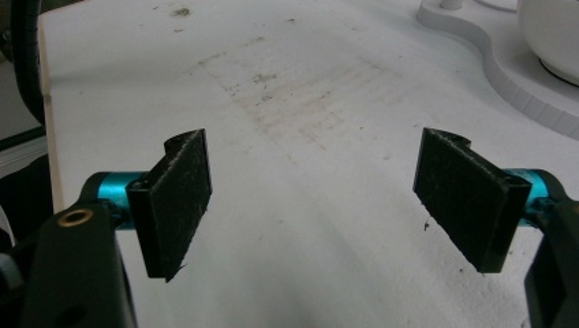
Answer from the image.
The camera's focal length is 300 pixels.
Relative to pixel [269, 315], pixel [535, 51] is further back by 6.4 cm.
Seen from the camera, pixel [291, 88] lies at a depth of 25.4 cm.
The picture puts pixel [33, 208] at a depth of 30.7 cm.
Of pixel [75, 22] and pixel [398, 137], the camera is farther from pixel [75, 22].
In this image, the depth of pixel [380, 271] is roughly 14.6 cm.
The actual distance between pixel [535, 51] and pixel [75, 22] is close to 52.3 cm.
